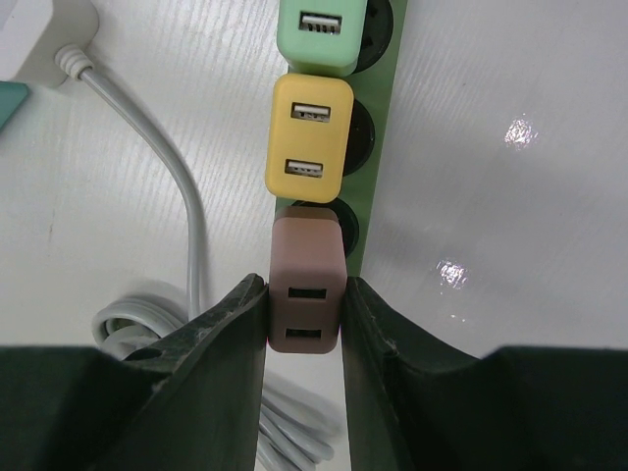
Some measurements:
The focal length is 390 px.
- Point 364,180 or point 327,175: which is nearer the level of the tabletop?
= point 364,180
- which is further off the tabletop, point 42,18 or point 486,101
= point 42,18
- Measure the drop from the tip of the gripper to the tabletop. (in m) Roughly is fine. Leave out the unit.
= 0.07
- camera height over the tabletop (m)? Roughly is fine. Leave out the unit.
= 0.20
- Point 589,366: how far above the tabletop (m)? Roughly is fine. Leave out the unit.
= 0.18
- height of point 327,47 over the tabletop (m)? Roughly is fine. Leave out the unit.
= 0.08
